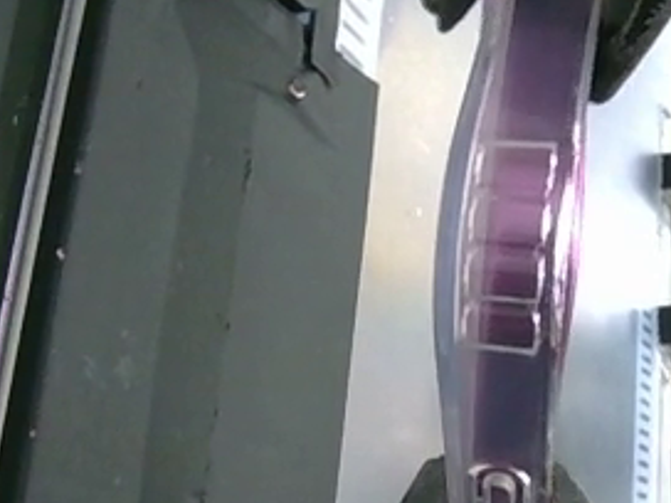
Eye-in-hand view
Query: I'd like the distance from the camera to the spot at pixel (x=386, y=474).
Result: In camera coordinates, the spot at pixel (x=386, y=474) has a depth of 38 cm.
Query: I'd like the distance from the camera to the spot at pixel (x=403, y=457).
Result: In camera coordinates, the spot at pixel (x=403, y=457) has a depth of 40 cm.
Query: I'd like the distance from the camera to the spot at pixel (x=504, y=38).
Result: In camera coordinates, the spot at pixel (x=504, y=38) has a depth of 9 cm.
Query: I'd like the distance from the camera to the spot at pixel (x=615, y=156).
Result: In camera coordinates, the spot at pixel (x=615, y=156) has a depth of 65 cm.
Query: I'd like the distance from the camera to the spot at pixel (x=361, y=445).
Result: In camera coordinates, the spot at pixel (x=361, y=445) has a depth of 37 cm.
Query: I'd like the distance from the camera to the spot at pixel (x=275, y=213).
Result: In camera coordinates, the spot at pixel (x=275, y=213) has a depth of 35 cm.
